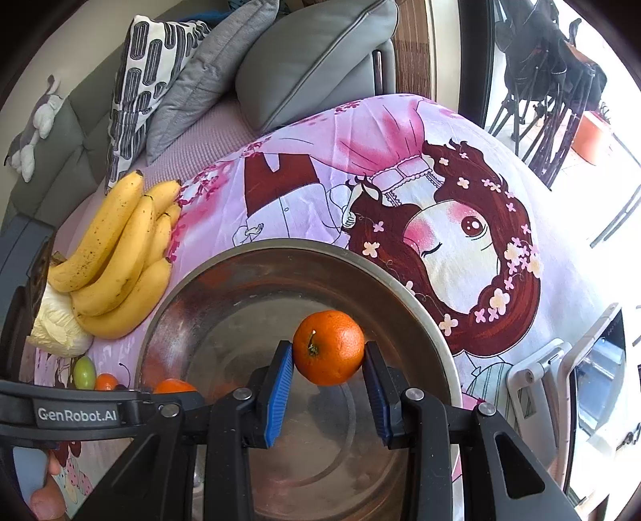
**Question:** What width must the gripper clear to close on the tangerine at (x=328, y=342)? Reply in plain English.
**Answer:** About 3.4 cm across.

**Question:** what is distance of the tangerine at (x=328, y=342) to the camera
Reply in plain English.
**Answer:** The depth is 10.8 cm.

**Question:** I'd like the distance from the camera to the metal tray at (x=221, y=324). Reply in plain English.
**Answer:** 18.1 cm.

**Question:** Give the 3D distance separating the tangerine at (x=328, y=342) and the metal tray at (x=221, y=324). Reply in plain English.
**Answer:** Roughly 11.1 cm.

